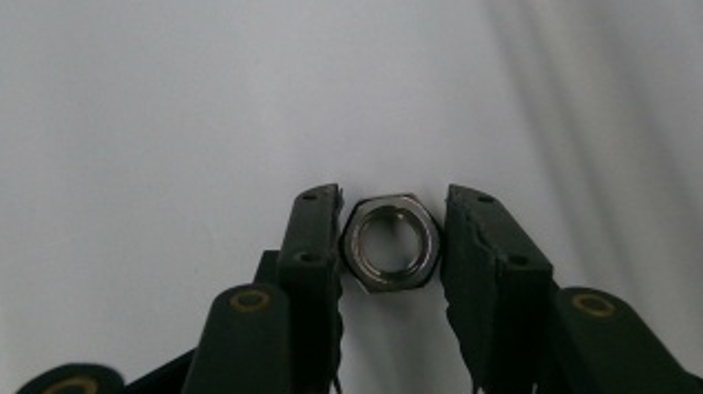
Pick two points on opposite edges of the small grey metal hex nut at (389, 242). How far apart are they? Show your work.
Actual size ≈ 1.7 cm
Edges: (386, 198), (394, 290)
Size in pixels = √((394 − 386)² + (290 − 198)²) = 92 px
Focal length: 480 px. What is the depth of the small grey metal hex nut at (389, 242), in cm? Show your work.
Depth = focal length × actual size / size in pixels = 480 × 1.7 / 92 = 8.9 cm
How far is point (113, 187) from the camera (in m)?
0.121
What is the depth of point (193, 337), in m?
0.115
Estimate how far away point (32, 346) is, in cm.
11.8
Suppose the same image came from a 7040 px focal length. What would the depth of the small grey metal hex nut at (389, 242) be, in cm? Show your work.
Depth = focal length × actual size / size in pixels = 7040 × 1.7 / 92 = 130.1 cm
